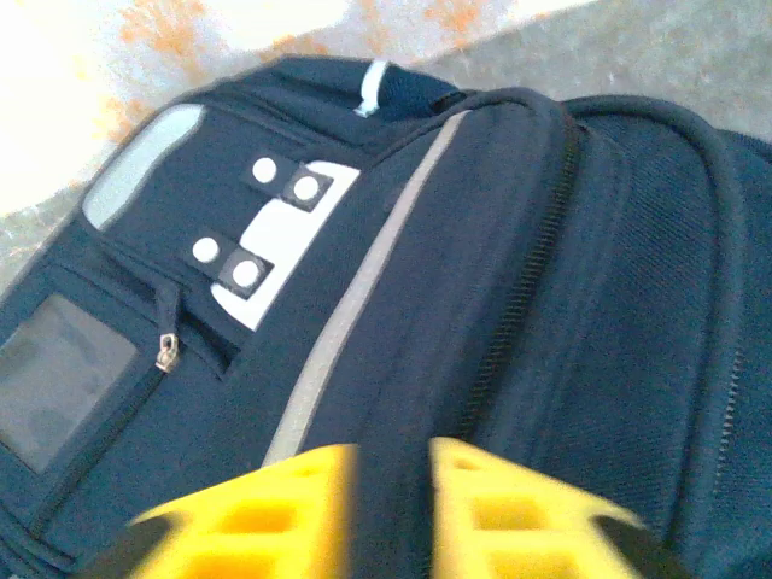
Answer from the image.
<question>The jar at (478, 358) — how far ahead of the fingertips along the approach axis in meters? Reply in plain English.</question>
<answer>I can't see the jar here.</answer>
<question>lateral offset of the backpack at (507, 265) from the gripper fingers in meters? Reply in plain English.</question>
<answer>0.028 meters to the right.</answer>
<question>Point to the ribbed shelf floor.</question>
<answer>I don't see the ribbed shelf floor anywhere in the frame.</answer>
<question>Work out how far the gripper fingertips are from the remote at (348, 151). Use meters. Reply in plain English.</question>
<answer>This photo doesn't show any remote.</answer>
